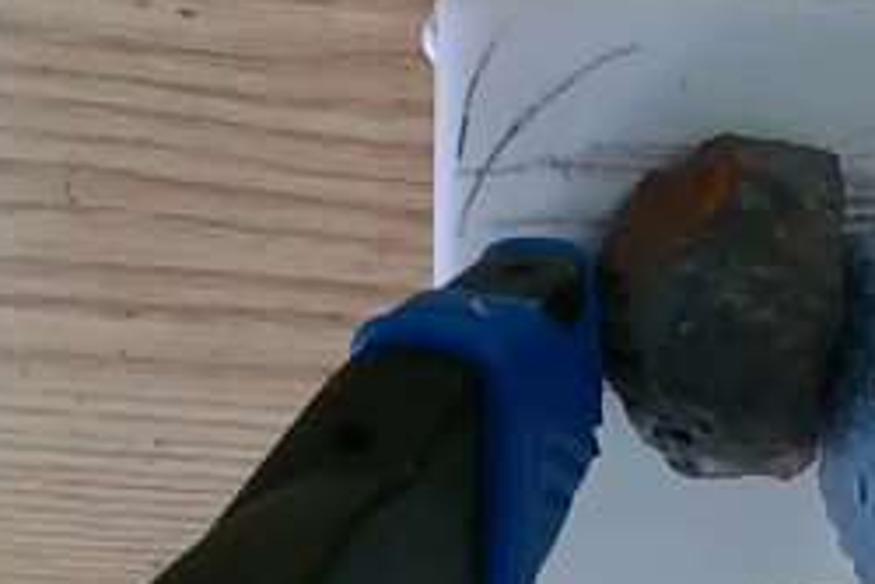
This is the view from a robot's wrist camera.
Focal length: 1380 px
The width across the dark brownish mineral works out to 22 millimetres.
